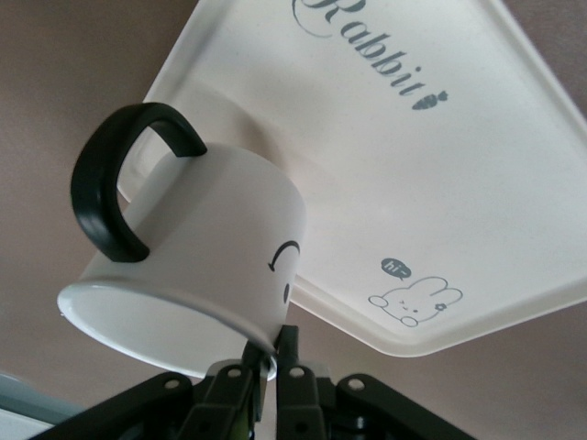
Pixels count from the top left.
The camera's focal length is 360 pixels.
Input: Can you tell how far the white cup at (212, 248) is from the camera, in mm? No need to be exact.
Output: 127
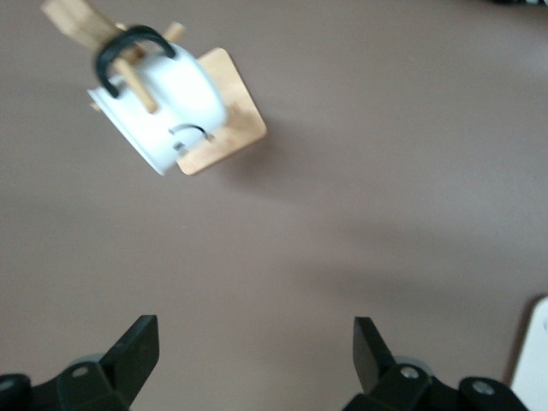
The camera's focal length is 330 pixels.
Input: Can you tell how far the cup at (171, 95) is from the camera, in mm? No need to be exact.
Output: 274
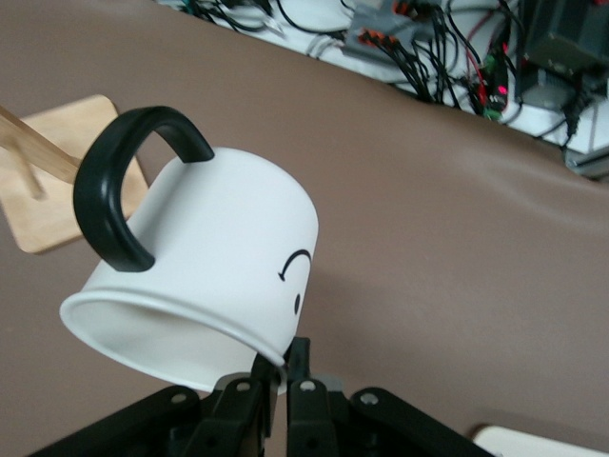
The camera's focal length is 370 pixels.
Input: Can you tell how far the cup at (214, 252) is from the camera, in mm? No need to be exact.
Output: 132
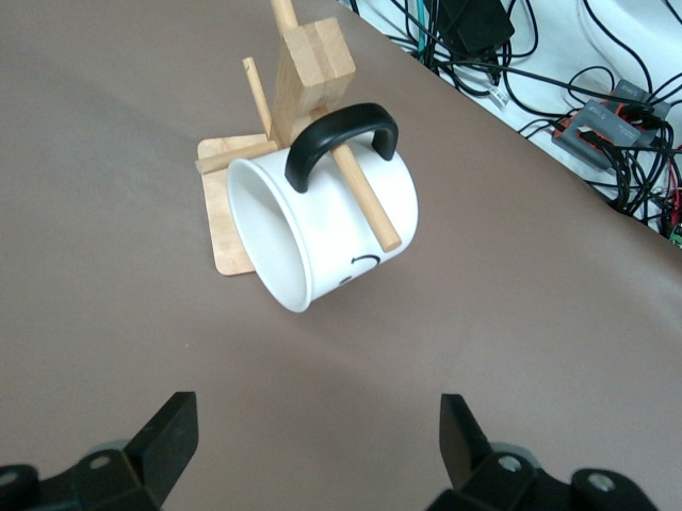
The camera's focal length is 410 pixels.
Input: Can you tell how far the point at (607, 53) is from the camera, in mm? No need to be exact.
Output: 627
